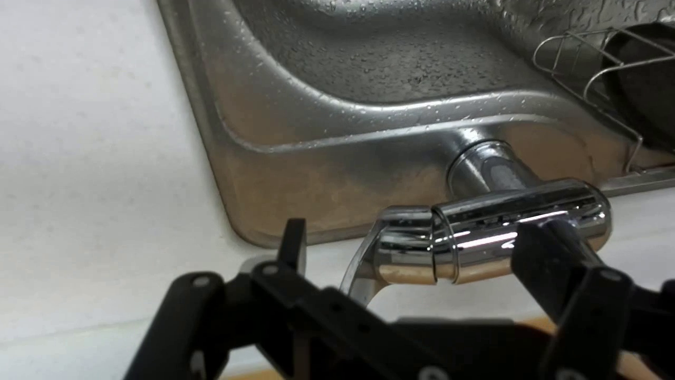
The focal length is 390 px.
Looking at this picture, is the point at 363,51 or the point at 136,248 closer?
the point at 136,248

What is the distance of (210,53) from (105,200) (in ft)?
0.356

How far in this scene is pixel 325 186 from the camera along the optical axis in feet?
0.891

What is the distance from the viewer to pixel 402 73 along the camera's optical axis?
292mm

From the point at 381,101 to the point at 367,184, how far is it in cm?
6.0

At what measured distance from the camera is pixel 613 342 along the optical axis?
0.266 ft

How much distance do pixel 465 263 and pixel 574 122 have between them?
150 mm

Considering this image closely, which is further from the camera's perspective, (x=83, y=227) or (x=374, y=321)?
(x=83, y=227)

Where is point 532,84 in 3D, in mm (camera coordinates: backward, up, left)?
(-270, 75, -135)

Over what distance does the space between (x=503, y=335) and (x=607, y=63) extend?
35.1 cm

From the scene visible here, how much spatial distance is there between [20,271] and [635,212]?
1.561ft

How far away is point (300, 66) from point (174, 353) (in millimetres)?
201

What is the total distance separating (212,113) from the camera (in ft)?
0.728

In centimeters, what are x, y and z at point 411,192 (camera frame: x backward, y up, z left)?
(-29.0, 0.0, -5.4)

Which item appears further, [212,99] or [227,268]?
[227,268]

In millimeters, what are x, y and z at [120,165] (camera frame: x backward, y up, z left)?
(-217, 15, 123)

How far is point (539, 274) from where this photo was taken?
13.8 cm

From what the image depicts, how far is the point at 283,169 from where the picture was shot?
0.256 meters

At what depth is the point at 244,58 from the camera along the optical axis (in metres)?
0.211

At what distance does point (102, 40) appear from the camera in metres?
0.177

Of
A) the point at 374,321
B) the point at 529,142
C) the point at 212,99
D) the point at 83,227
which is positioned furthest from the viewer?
the point at 529,142

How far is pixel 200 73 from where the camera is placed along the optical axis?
0.672 ft

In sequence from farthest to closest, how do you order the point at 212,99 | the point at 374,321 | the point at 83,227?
the point at 83,227
the point at 212,99
the point at 374,321
